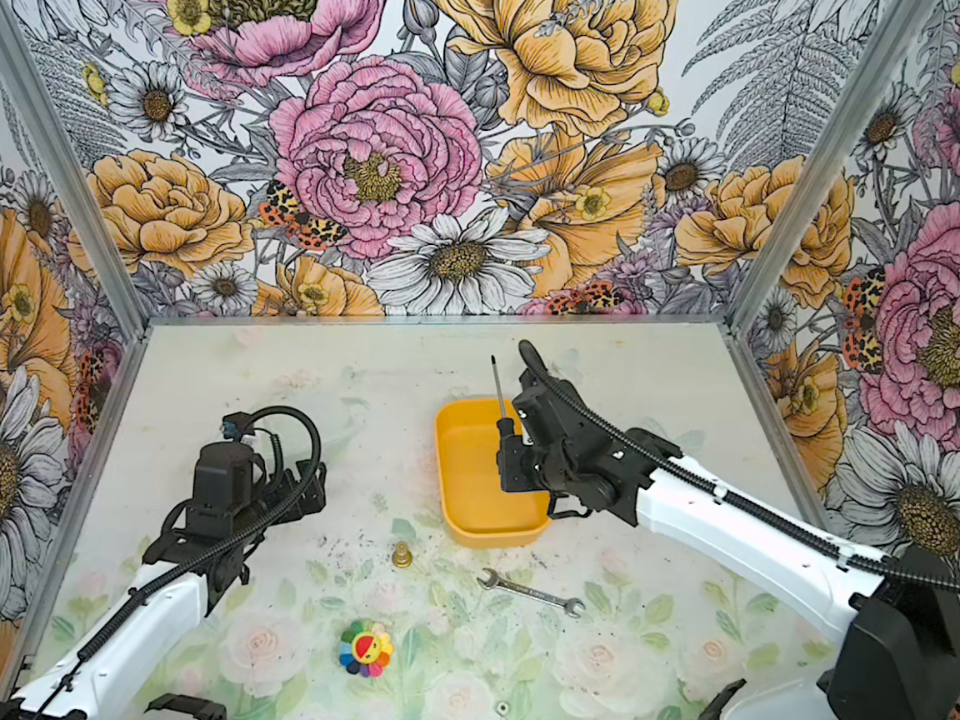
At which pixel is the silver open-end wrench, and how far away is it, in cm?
(493, 580), 90.3 cm
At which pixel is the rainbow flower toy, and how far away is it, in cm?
(367, 646), 83.4 cm
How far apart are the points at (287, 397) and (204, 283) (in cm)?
29.6
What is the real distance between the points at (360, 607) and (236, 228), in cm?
67.5
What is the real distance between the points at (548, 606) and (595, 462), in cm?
38.0
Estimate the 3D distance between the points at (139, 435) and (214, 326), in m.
0.275
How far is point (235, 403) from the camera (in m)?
1.110
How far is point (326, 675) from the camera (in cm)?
82.7
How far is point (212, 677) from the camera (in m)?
0.824
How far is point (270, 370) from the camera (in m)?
1.162
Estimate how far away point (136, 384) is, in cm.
113.8
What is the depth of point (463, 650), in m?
0.846
